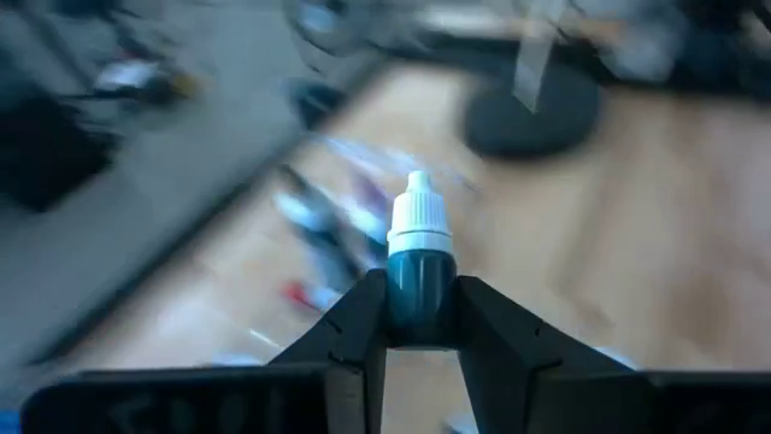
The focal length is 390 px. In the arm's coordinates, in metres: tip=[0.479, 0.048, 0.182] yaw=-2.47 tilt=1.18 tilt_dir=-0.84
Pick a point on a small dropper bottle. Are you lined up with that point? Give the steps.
Small dropper bottle: pixel (419, 241)
Where the gripper would land if lowered vertically: (424, 288)
Offset right in the picture ~ 0.001 m
Offset up in the picture ~ 0.001 m
Picture right, in the arm's axes = (cos(yaw), sin(yaw)) = (cos(-2.47), sin(-2.47)) = (-0.783, -0.622)
Picture up, in the arm's axes = (-sin(yaw), cos(yaw)) = (0.622, -0.783)
Move = offset right * picture right + offset up * picture up = 0.001 * (-0.783, -0.622) + 0.001 * (0.622, -0.783) = (0.000, -0.001) m
New position = tip + move = (0.479, 0.048) + (0.000, -0.001) = (0.479, 0.047) m
Distance to move = sqrt(0.000**2 + (-0.001)**2) = 0.001 m
Lined up (within 0.02 m)? 0.001 < 0.02, so yes
